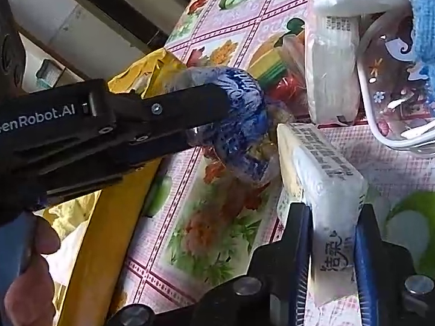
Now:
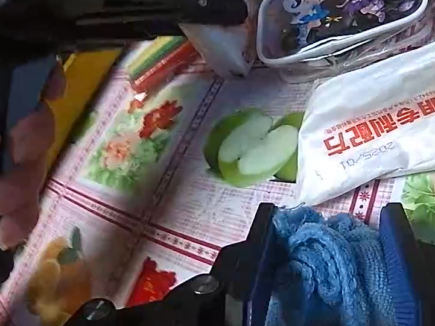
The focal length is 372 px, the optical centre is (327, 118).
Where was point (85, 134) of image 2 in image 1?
[160, 206]
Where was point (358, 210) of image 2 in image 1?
out of view
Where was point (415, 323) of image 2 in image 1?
on the gripper
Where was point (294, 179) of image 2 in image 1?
hidden
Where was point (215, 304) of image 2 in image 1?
on the gripper
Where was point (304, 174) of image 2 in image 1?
out of view
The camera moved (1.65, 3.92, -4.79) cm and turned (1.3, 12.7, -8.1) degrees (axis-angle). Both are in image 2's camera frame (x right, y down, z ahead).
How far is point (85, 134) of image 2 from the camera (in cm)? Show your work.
Match in image 1: (160, 206)
Lens distortion: too large to triangulate
Estimated depth ≈ 28.5 cm
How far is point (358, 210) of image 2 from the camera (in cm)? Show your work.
Match in image 1: out of view, so can't triangulate
Estimated depth ≈ 15.1 cm
